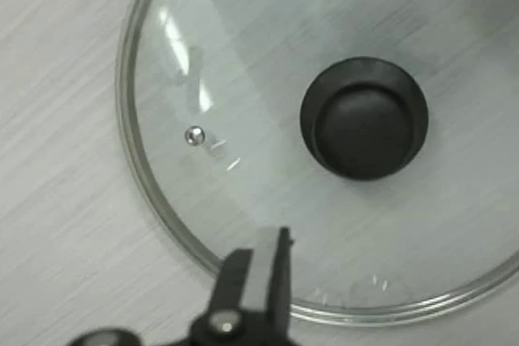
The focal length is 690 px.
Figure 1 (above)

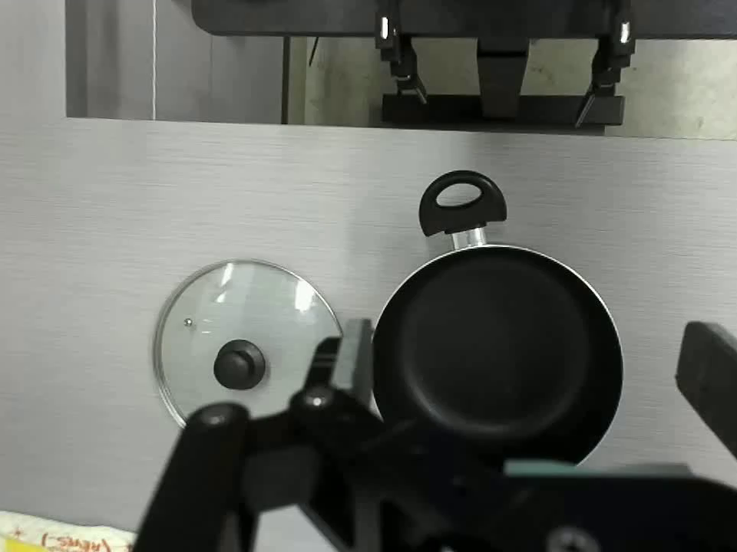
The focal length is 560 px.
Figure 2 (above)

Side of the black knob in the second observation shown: left.
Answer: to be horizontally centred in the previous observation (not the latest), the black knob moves left.
